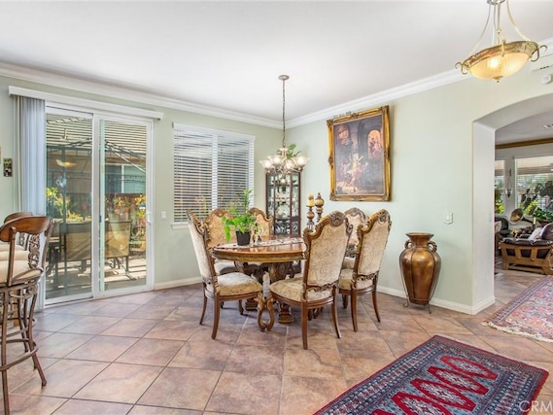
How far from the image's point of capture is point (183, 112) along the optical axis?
4562mm

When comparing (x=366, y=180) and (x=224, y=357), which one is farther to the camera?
(x=366, y=180)

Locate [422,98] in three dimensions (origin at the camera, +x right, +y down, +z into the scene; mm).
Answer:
(1878, -1409, 3880)

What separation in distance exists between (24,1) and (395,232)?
456 centimetres

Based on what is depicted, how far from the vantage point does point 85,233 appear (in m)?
3.79

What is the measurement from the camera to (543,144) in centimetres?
743

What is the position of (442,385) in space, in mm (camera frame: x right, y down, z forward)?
(1158, 1243, 2103)

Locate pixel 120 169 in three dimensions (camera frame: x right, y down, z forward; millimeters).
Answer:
(-2206, -534, 4048)

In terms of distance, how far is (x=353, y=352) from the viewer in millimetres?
2554

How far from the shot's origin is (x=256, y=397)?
1.95 meters

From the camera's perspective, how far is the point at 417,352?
2.56m

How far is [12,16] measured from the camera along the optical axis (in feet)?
7.70

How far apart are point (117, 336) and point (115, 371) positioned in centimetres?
65

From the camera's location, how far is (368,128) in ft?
14.3

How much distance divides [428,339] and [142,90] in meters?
4.53

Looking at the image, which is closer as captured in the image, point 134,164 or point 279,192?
point 134,164

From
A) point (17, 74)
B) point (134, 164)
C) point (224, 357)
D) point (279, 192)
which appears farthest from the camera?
point (279, 192)

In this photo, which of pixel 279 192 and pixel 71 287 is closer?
pixel 71 287

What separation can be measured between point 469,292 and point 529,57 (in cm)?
255

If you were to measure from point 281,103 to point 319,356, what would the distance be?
359 centimetres

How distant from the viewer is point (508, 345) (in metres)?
2.73

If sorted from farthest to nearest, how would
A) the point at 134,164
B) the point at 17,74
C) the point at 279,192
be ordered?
the point at 279,192
the point at 134,164
the point at 17,74

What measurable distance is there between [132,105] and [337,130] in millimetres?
3104
